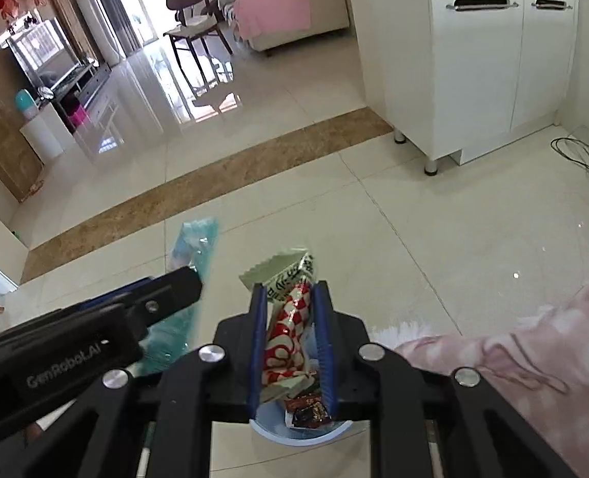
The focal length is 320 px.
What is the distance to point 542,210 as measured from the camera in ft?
2.87

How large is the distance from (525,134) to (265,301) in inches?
59.95

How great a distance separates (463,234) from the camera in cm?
91.0

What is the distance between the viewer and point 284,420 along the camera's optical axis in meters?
0.62

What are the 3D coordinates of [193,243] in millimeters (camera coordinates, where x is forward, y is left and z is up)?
(192, 63, -3)

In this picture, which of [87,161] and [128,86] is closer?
[87,161]

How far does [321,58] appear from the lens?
6.659ft

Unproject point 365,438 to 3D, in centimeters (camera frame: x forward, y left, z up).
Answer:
(63.5, -17.1, -48.0)

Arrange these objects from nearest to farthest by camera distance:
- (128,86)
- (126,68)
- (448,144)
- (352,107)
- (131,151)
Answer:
(448,144)
(352,107)
(131,151)
(128,86)
(126,68)

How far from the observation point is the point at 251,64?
2.24 metres

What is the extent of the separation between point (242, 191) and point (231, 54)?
6.743 ft

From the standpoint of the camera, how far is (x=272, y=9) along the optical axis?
1.91m

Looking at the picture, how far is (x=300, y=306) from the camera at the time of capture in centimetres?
12.0

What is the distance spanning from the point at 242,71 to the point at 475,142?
72.86 inches

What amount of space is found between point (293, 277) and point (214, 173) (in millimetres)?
1344

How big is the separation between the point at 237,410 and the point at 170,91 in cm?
280.9

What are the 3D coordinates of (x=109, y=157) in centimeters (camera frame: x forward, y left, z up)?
(183.8, 126.2, 53.5)

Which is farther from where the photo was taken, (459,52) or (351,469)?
(459,52)

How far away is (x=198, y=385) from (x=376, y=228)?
3.230 feet

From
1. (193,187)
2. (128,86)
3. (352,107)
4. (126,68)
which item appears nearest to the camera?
(193,187)

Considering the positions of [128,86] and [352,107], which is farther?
[128,86]

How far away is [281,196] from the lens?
1.20m

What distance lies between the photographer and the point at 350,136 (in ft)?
4.39
